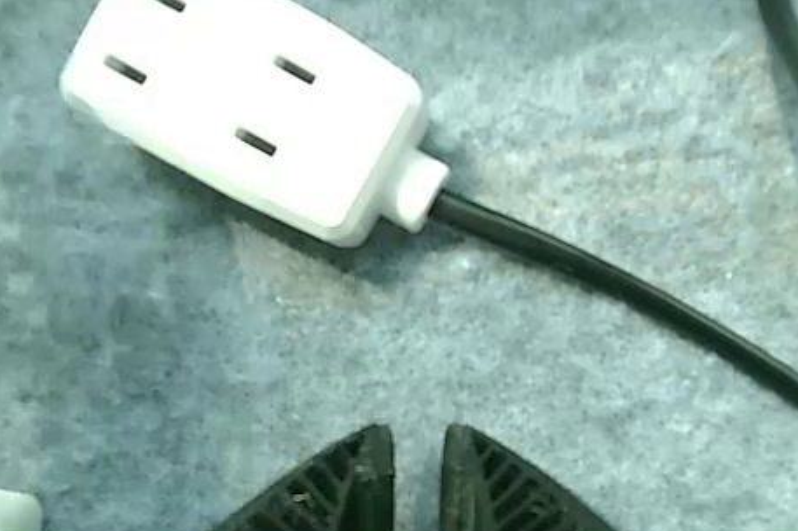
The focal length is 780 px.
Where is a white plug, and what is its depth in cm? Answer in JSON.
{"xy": [219, 75], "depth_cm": 11.6}
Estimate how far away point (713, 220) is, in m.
0.13
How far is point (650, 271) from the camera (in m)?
0.13
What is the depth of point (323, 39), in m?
0.12
